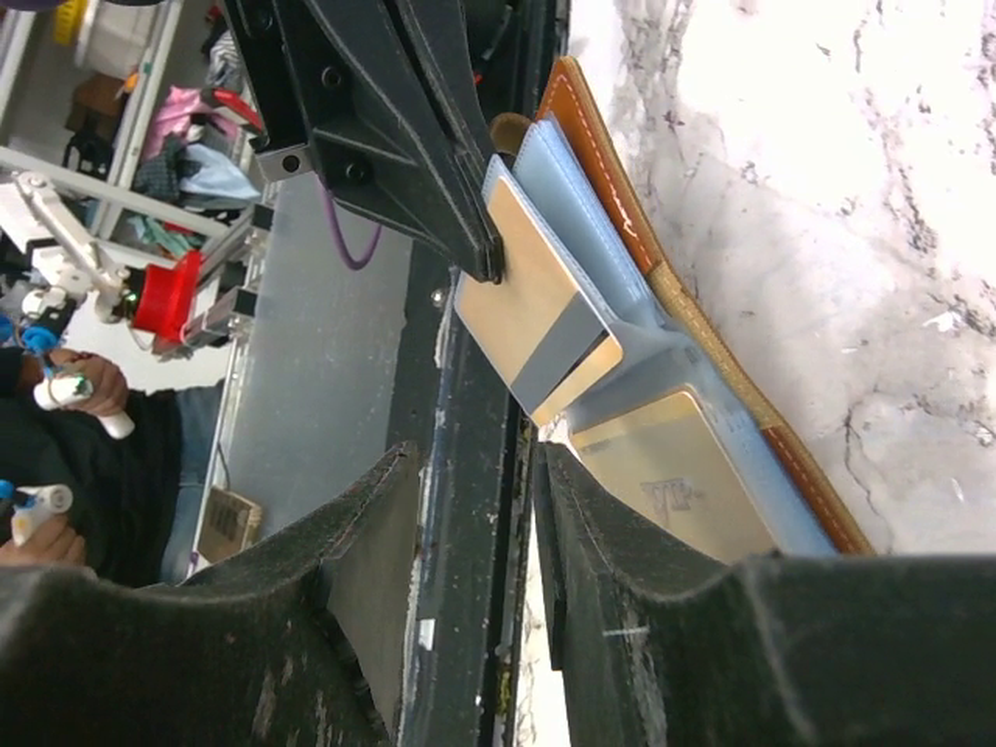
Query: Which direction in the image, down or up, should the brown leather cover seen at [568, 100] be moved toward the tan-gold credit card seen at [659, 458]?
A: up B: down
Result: B
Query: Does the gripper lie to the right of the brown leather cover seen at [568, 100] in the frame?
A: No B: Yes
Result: A
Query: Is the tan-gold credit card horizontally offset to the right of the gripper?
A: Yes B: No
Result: A
